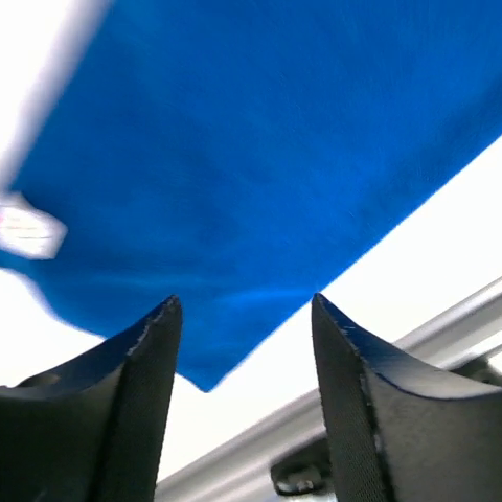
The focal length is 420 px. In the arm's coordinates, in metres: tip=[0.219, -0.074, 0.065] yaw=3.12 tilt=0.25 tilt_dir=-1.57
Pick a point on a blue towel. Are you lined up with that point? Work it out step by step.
Blue towel: pixel (228, 149)
Where the gripper would land: (249, 219)
Error right in the image ≈ -0.009 m
Error up in the image ≈ 0.036 m
Image right, in the arm's axes = (cos(yaw), sin(yaw)) = (cos(3.12), sin(3.12)) = (-1.000, 0.022)
Image up, in the arm's axes = (-sin(yaw), cos(yaw)) = (-0.022, -1.000)
Move = error right × image right + error up × image up = -0.009 × (-1.000, 0.022) + 0.036 × (-0.022, -1.000) = (0.008, -0.036) m
Goal = tip + move = (0.219, -0.074) + (0.008, -0.036) = (0.227, -0.110) m
Length of the move = √(0.008² + (-0.036)²) = 0.037 m
Lined up (within 0.02 m)? 0.037 ≥ 0.02, so no
